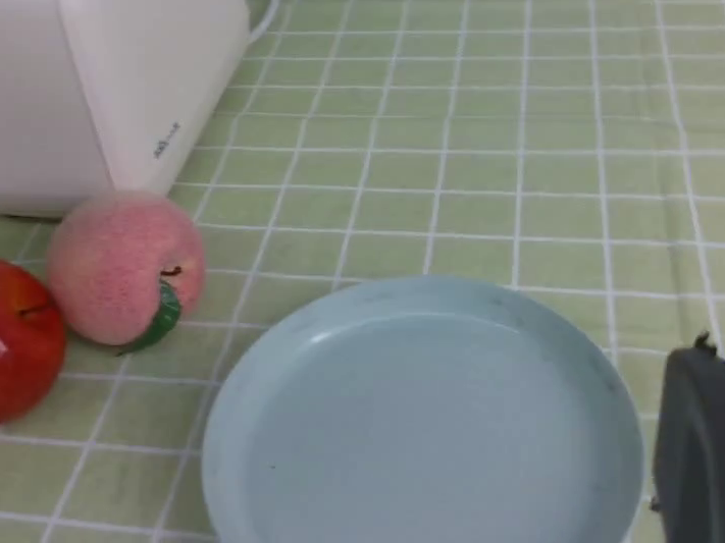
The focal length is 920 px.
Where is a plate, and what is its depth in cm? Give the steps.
Pixel: (424, 419)
Edge pixels: (212, 409), (634, 409)
Size in the image = 634 - 212 = 422 px
Physical size ≈ 18.7 cm
Distance = focal length × physical size / size in the image = 920 × 18.7 / 422 = 40.8 cm
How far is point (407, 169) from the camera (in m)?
0.58
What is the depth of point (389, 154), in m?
0.60
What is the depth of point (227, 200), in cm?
57.6
